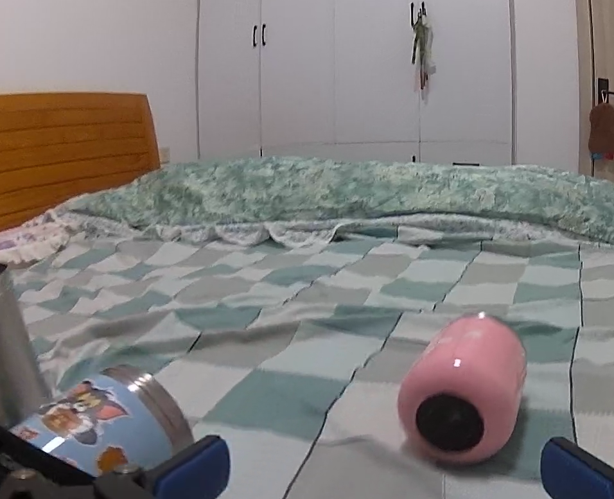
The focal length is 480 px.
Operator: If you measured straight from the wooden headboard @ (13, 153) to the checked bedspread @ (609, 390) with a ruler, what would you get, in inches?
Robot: ~78in
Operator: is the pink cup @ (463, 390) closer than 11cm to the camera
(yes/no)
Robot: No.
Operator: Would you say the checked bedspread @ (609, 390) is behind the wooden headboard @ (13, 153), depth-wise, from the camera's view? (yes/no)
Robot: No.
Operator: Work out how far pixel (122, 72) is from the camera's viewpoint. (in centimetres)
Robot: The camera is 222cm from pixel (122, 72).
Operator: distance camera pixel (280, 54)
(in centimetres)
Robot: I'd say 246cm.
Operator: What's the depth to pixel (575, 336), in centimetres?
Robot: 46cm or so.
